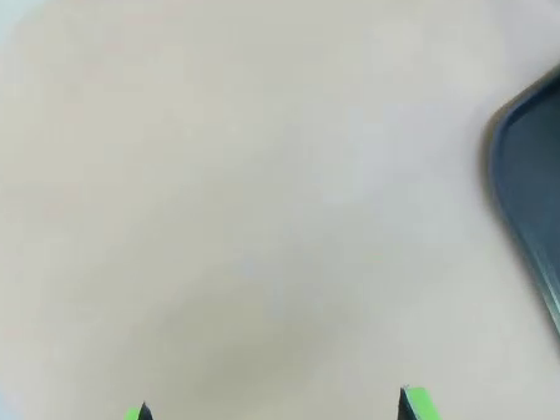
Q: What's the distance to the spot at (13,263) from the camera position (cm)? Just the number.
A: 31.2
Q: Camera distance of the spot at (186,170) (cm)? Just the number.
A: 31.2
Q: What's the range from the camera to the spot at (76,50) (cm)? Just the number.
A: 30.9
Q: is the camera less than 20 cm away from the spot at (172,196)
A: No.
Q: Depth reading at the spot at (376,385) (cm)? Just the number.
A: 31.6
